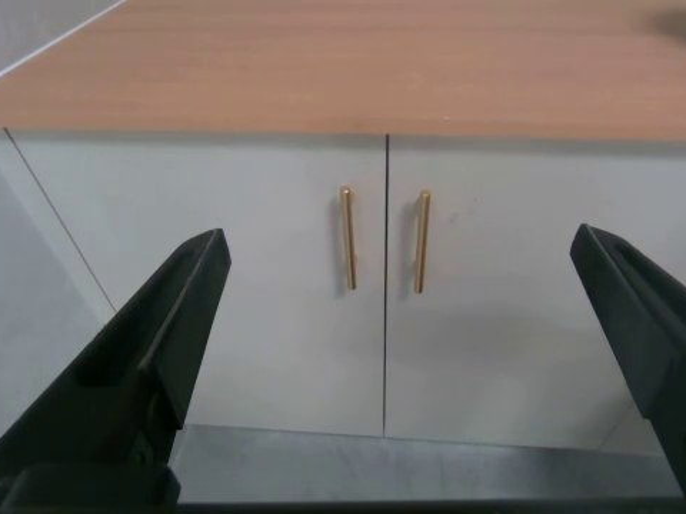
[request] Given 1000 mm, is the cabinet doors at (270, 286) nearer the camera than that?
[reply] yes
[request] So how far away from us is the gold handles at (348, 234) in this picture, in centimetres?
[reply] 44.8 cm
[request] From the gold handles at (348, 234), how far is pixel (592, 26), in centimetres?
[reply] 44.9 cm
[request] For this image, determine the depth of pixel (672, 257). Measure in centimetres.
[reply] 43.5 cm
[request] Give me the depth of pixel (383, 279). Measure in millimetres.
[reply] 495 mm
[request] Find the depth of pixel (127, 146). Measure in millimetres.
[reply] 427 mm
